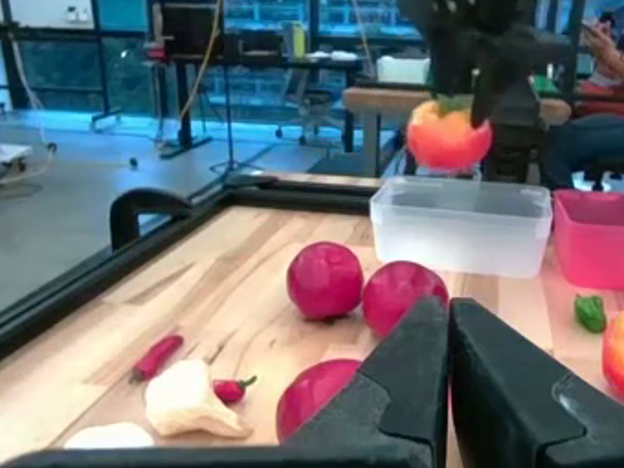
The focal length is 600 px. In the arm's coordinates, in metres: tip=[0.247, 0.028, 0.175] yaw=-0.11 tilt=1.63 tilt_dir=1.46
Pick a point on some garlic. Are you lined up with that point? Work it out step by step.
Garlic: at (184, 404)
Spot straight below the gripper: below the picture
Offset right in the picture ≈ -0.126 m
Offset up in the picture ≈ 0.206 m
Picture right, in the arm's axes = (cos(yaw), sin(yaw)) = (cos(-0.11), sin(-0.11)) = (0.994, -0.110)
Picture up, in the arm's axes = (-sin(yaw), cos(yaw)) = (0.110, 0.994)
Move = offset right × picture right + offset up × picture up = -0.126 × (0.994, -0.110) + 0.206 × (0.110, 0.994) = (-0.103, 0.219) m
Target = tip + move = (0.247, 0.028) + (-0.103, 0.219) = (0.144, 0.247) m
Length of the move = √((-0.103)² + 0.219²) = 0.242 m
Lined up (within 0.02 m)? 0.242 ≥ 0.02, so no
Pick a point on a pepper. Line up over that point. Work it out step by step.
Pepper: at (228, 386)
Spot straight below the gripper: below the picture
Offset right in the picture ≈ -0.112 m
Offset up in the picture ≈ 0.247 m
Picture right, in the arm's axes = (cos(yaw), sin(yaw)) = (cos(-0.11), sin(-0.11)) = (0.994, -0.110)
Picture up, in the arm's axes = (-sin(yaw), cos(yaw)) = (0.110, 0.994)
Move = offset right × picture right + offset up × picture up = -0.112 × (0.994, -0.110) + 0.247 × (0.110, 0.994) = (-0.084, 0.258) m
Target = tip + move = (0.247, 0.028) + (-0.084, 0.258) = (0.163, 0.286) m
Length of the move = √((-0.084)² + 0.258²) = 0.271 m
Lined up before moving (within 0.02 m)? 0.271 ≥ 0.02, so no
